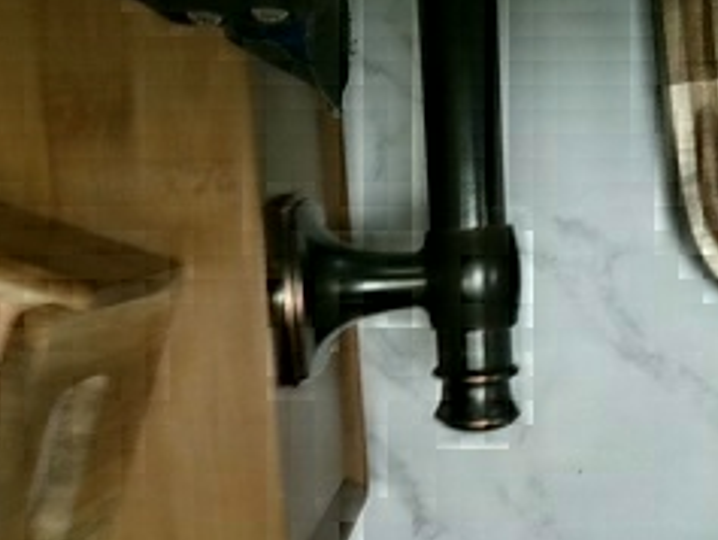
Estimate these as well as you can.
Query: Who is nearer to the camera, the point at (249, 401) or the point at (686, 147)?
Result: The point at (249, 401)
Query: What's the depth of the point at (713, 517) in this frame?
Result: Roughly 33.0 centimetres
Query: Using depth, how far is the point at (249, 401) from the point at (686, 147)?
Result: Roughly 17.2 centimetres
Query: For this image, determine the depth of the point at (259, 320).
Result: Roughly 21.5 centimetres
